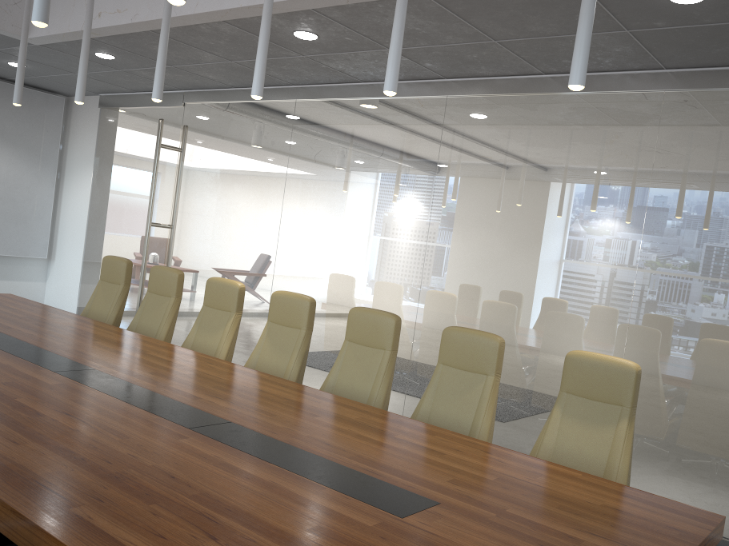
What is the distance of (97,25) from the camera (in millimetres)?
6582

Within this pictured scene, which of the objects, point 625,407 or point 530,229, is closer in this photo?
point 625,407

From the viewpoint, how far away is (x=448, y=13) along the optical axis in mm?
4918

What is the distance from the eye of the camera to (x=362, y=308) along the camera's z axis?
501 centimetres

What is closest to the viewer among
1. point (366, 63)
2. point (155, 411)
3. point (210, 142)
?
point (155, 411)

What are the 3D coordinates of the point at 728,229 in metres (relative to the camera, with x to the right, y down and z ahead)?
(2.67, -0.32, 5.19)

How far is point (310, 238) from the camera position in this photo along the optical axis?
775 centimetres

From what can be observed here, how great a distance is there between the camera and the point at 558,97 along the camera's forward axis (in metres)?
6.06

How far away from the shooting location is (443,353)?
457 centimetres

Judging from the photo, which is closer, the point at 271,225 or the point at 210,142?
the point at 271,225

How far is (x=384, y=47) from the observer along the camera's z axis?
5940 millimetres

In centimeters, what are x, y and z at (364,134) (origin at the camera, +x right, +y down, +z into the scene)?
(0, -143, 735)

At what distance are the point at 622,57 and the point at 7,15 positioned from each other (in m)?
5.92

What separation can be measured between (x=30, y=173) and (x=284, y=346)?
23.2 feet

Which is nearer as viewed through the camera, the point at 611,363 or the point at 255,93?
the point at 611,363

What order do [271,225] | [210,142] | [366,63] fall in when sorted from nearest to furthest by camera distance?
1. [366,63]
2. [271,225]
3. [210,142]

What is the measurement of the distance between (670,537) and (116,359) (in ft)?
11.1

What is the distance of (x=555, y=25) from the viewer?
486cm

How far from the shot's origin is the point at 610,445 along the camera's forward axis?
3.89 metres

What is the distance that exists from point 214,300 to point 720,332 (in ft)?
13.0

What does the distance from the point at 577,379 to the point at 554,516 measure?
4.81ft

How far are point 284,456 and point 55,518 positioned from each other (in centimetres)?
108

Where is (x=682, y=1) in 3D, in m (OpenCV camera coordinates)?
(1.83, -1.56, 4.07)
